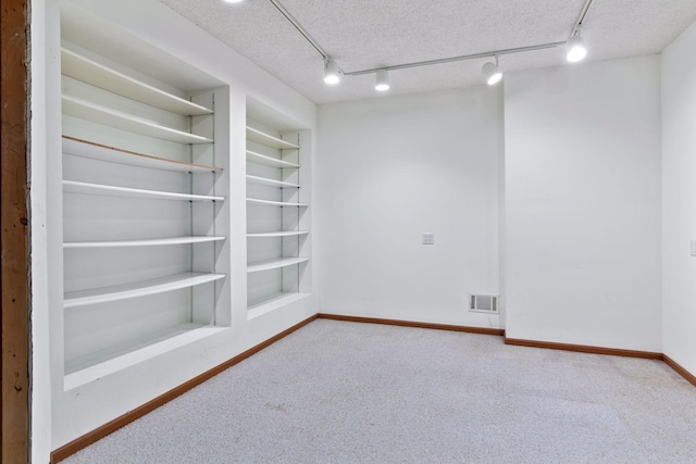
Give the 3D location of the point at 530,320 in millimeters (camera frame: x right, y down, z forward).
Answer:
(1791, 866, 3518)

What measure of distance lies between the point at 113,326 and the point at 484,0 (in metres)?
3.39

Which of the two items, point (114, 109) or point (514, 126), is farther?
point (514, 126)

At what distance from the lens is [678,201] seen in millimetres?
2900

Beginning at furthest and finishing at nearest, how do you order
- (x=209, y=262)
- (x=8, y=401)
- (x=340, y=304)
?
(x=340, y=304) → (x=209, y=262) → (x=8, y=401)

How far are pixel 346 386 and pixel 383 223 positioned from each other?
212cm

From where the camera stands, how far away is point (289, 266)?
459cm

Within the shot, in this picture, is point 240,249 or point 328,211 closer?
point 240,249

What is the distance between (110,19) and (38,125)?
2.64 ft

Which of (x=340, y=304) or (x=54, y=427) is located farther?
(x=340, y=304)

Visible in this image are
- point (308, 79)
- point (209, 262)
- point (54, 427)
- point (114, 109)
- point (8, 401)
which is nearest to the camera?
point (8, 401)

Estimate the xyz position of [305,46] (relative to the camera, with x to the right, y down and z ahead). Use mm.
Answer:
(-360, -1558, 2998)

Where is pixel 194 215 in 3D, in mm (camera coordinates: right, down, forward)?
(-1357, -144, 3154)

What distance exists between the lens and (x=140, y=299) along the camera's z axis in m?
2.73

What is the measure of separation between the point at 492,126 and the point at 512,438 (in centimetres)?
303

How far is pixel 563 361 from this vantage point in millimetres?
3133

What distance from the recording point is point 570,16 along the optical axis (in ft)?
8.36

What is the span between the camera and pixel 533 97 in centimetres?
349

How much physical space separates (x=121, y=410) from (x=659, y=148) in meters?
4.61

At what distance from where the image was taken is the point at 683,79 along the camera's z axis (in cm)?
280

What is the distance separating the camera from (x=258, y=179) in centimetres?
352

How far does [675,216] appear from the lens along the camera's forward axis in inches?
116

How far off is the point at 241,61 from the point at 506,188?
9.11 feet
